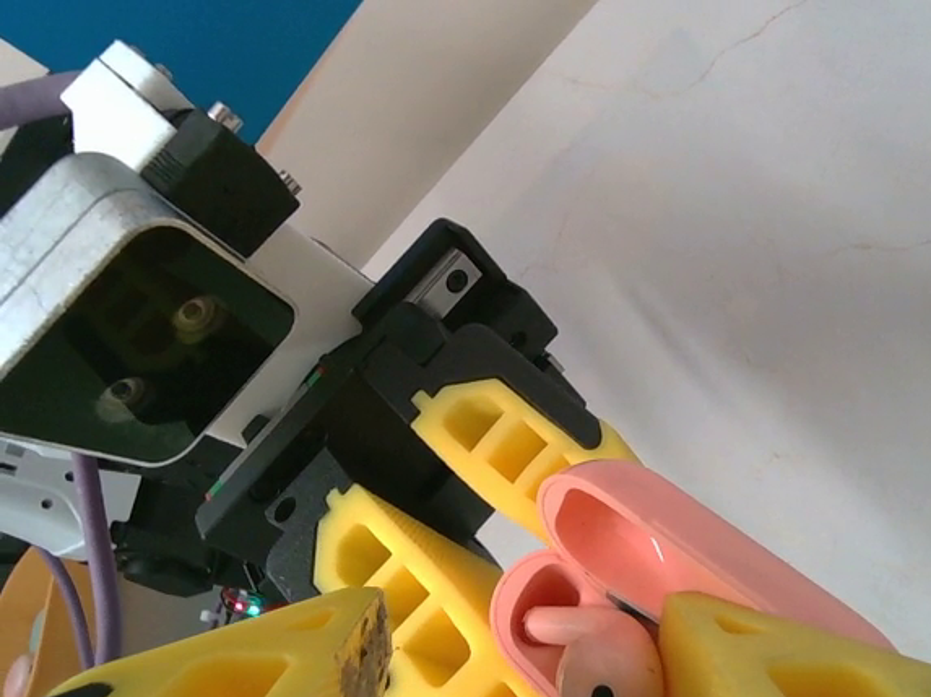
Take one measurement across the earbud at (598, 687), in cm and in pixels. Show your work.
Actual span ≈ 1.4 cm
Edges: (562, 696), (661, 672)
Span in pixels = √((661 - 562)² + (696 - 672)²) = 102 px
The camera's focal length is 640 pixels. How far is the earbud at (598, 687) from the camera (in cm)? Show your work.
Depth = focal length · actual span / span in pixels = 640 · 1.4 / 102 = 8.8 cm
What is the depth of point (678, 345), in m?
0.348
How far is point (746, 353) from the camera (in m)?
0.319
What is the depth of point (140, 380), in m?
0.107
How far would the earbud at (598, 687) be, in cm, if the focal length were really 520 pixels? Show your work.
Depth = focal length · actual span / span in pixels = 520 · 1.4 / 102 = 7.1 cm
